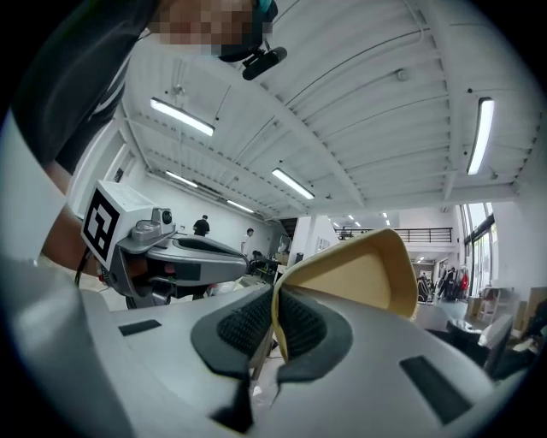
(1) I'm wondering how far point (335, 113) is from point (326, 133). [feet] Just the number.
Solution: 1.2
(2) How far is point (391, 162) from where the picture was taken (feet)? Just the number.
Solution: 5.6
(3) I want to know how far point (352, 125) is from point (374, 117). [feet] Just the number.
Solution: 1.1
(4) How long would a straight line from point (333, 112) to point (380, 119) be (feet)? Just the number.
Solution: 2.1
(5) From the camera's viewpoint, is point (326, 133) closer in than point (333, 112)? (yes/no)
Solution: No.
